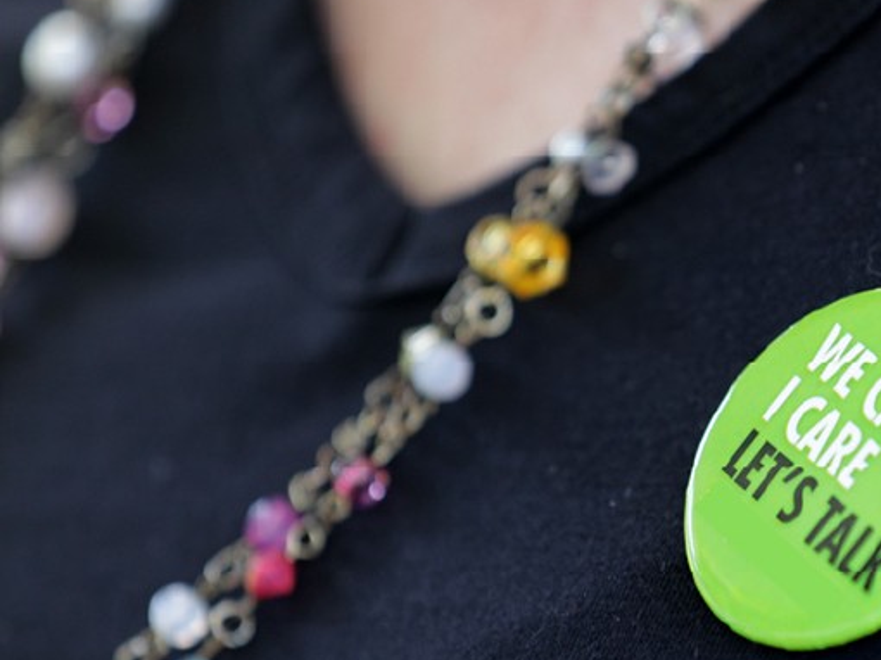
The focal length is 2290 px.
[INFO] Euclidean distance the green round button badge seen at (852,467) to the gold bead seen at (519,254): 46 mm
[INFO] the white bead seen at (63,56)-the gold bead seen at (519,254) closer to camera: The gold bead
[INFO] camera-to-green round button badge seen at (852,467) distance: 199 mm
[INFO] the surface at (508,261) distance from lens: 228 mm
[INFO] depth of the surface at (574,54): 245 mm
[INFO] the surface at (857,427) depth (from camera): 200 mm
